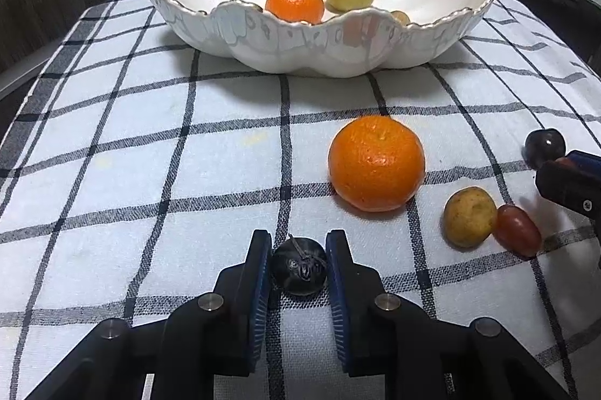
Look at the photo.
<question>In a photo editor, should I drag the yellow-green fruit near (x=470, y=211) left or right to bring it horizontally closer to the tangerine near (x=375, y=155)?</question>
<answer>Left.</answer>
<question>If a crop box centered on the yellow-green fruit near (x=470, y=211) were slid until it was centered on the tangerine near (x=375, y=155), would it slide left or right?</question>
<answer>Left.</answer>
